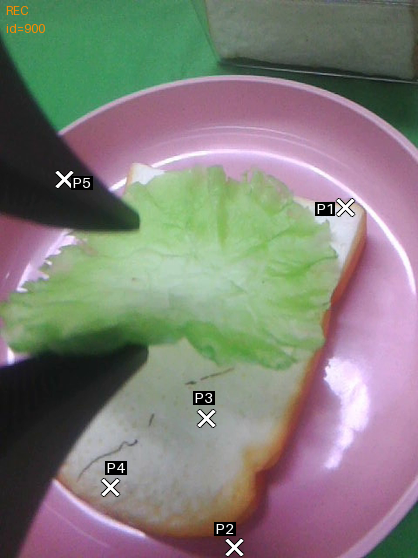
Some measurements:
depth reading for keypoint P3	14.3 centimetres
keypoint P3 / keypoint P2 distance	3.9 centimetres
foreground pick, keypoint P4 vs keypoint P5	Keypoint P5
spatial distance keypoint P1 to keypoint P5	11.2 centimetres
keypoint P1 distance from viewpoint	16.4 centimetres
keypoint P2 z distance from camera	13.6 centimetres
